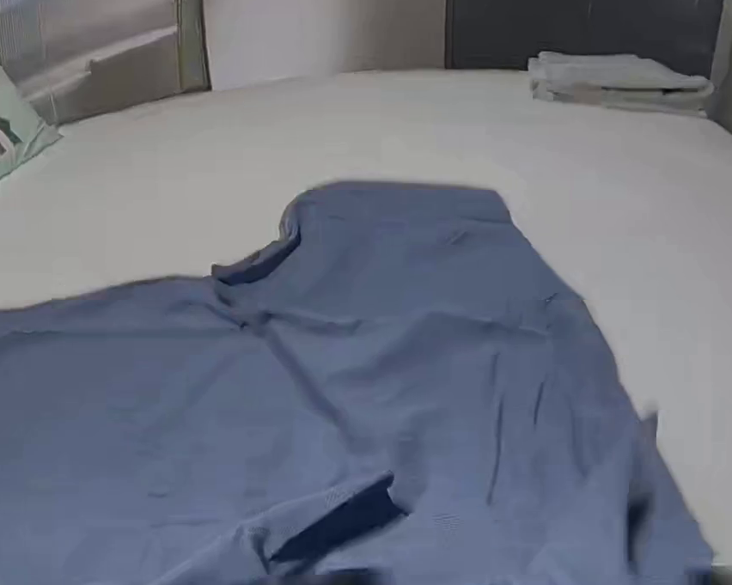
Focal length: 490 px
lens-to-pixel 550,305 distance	25.7 cm.
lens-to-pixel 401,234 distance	34.4 cm.
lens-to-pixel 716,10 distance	185.5 cm.
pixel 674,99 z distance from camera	64.5 cm.
